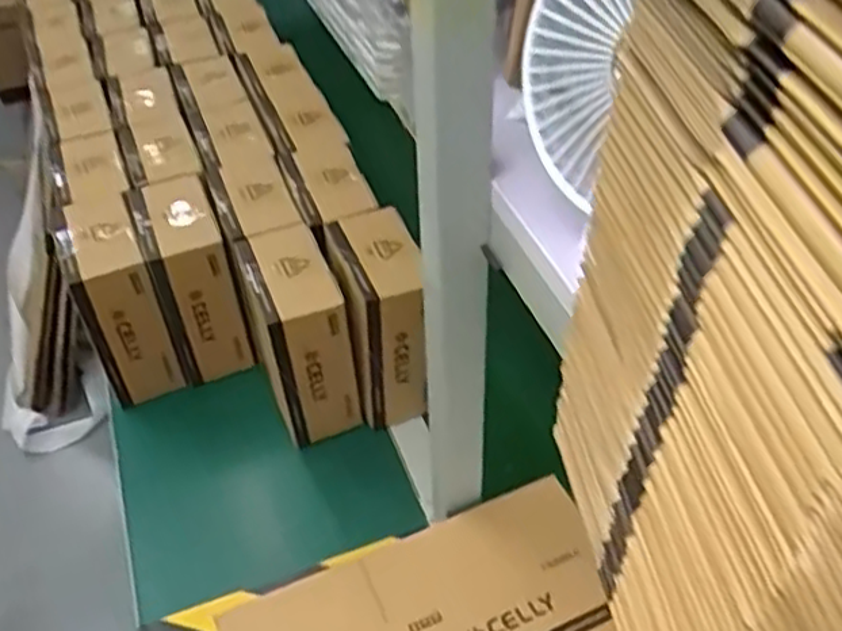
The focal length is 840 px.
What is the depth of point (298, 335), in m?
0.872
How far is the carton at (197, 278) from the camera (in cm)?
98.5
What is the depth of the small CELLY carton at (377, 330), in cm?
93.4
